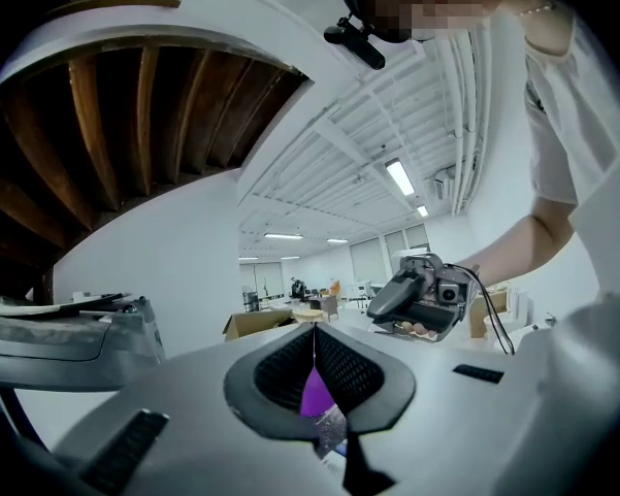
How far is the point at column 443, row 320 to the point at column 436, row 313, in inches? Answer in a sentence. The 3D distance between the point at column 443, row 320 and the point at column 436, row 313 comes to 0.5 inches.
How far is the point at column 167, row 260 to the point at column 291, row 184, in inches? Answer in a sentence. The 3D distance between the point at column 167, row 260 and the point at column 291, row 184 comes to 79.4 inches.
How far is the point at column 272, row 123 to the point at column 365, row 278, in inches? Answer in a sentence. The 3D distance between the point at column 272, row 123 and the point at column 365, row 278 comes to 206.6 inches.
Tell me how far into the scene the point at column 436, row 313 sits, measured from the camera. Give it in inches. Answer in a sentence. In camera coordinates, the point at column 436, row 313 has a depth of 6.5 inches.
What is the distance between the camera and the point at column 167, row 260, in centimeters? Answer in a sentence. From the viewpoint of this photo, the point at column 167, row 260 is 108.3 centimeters away.
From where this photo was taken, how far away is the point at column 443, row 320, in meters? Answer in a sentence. The z-distance from the camera to the point at column 443, row 320 is 0.157 meters.
